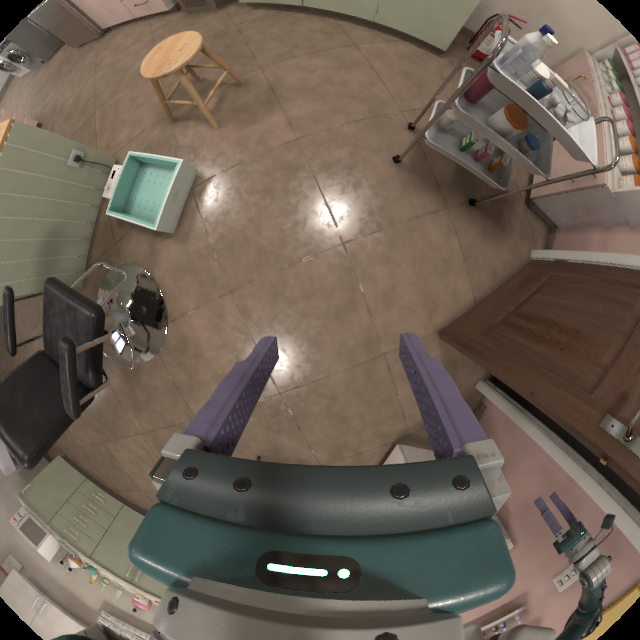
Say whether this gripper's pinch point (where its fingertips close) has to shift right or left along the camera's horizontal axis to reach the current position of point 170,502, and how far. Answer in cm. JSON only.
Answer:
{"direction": "left", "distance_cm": 4.8}

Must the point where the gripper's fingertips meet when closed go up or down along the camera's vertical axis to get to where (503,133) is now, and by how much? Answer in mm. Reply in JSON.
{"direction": "up", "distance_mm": 615}

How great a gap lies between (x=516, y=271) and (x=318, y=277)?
1.127 meters

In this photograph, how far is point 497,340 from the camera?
2.768ft

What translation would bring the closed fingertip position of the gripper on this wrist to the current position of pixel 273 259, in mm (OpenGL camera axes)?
(-222, 291, -950)

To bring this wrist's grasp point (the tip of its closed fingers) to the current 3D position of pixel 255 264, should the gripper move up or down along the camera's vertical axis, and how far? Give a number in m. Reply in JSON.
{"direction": "up", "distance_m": 0.271}

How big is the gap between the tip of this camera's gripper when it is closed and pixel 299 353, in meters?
1.064

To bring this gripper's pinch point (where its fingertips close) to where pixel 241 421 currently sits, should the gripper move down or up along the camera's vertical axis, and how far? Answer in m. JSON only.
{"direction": "down", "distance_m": 0.028}

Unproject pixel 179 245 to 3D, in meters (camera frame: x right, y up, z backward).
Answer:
(-0.693, 0.367, -1.090)

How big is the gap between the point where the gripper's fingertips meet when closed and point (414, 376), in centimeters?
5.9

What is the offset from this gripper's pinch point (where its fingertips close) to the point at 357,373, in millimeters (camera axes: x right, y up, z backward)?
(175, -249, -1076)

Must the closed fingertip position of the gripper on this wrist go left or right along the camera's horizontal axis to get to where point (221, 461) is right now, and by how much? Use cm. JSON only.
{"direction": "left", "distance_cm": 3.8}

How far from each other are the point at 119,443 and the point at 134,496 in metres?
0.748

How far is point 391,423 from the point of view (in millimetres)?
1316

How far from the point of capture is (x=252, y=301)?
1.158m

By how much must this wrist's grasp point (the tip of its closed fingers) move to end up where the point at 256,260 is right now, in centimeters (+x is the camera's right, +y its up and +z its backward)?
(-30.1, 28.8, -95.0)

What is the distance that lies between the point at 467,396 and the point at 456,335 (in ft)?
1.685

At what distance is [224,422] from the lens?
0.088 m

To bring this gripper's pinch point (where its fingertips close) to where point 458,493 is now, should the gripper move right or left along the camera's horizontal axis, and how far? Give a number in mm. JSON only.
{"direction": "right", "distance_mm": 19}

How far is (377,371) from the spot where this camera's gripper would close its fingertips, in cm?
113.6
